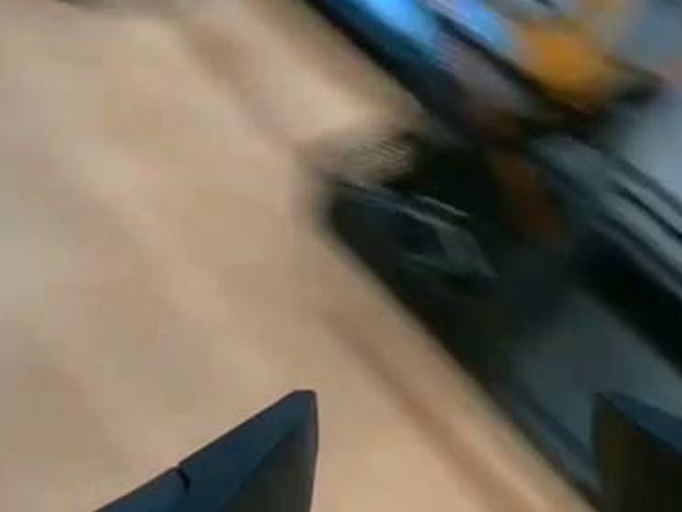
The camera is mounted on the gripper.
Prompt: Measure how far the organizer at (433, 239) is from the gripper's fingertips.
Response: 0.194m

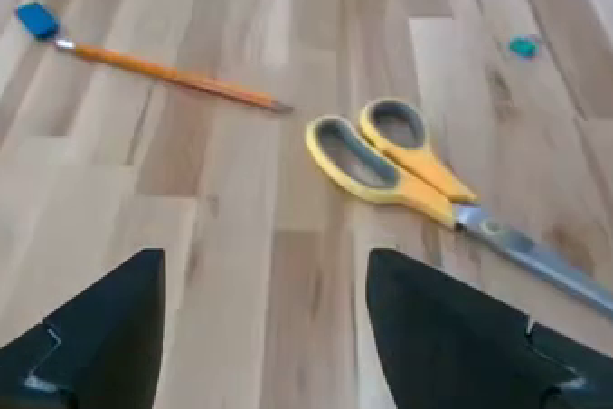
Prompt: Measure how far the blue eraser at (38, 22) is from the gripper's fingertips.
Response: 0.395m

